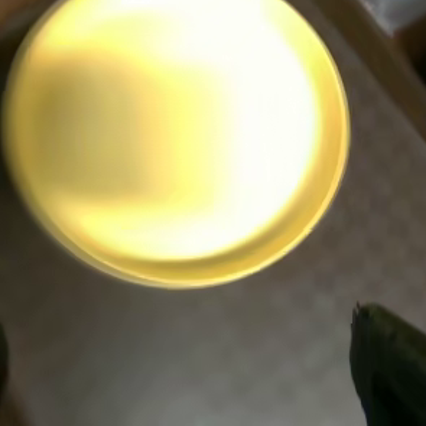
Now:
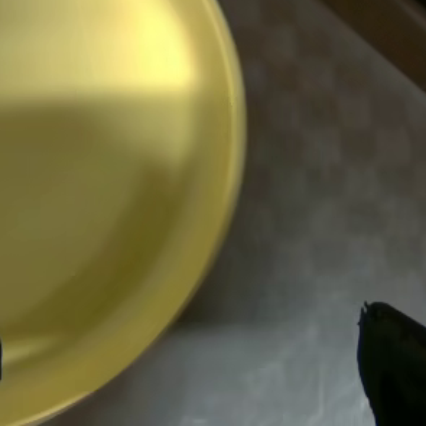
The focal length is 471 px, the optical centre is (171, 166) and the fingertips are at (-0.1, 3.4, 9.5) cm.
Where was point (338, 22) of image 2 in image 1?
[400, 113]
